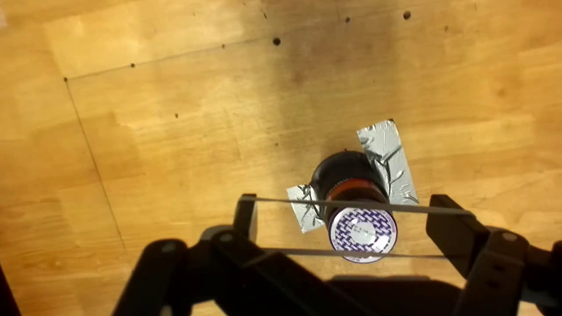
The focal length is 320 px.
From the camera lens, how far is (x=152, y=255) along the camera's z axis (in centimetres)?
10.1

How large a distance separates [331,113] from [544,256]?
322 mm

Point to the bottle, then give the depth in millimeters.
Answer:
[363,232], 312 millimeters

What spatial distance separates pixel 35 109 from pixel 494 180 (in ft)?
2.092

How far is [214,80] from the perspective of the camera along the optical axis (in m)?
0.424

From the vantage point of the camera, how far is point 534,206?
0.420 metres

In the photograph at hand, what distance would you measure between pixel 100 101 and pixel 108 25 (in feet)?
0.332

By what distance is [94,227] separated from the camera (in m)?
0.504

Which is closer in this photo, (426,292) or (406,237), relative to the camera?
(426,292)

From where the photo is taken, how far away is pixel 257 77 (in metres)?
0.417

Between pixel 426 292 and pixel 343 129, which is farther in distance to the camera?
pixel 343 129

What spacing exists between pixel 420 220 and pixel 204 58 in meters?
0.361

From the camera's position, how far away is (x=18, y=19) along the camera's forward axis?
431 mm

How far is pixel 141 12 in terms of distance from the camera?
41.2 cm

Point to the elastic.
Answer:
(408, 207)

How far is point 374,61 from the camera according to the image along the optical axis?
1.302ft

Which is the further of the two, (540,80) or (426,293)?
(540,80)

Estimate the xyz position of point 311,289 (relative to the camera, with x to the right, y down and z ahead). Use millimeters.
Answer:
(7, 33, 82)

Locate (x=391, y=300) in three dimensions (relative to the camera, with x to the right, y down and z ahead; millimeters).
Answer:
(30, 38, 87)
